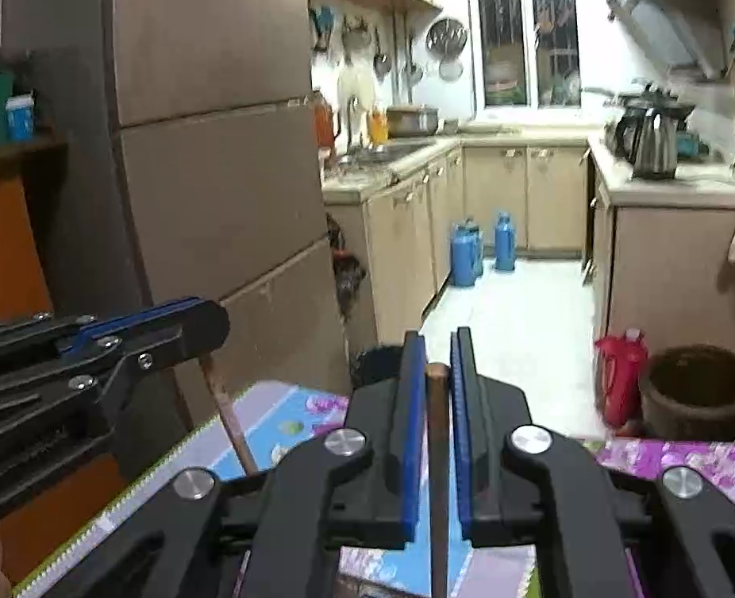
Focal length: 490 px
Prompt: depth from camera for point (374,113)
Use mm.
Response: 2771 mm

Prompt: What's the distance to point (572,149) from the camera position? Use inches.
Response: 101.5 in

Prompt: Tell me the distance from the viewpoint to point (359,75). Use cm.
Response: 265.9 cm

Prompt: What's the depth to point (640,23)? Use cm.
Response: 191.5 cm

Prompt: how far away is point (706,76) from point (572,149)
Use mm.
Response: 1086 mm

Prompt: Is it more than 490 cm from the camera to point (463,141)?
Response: no

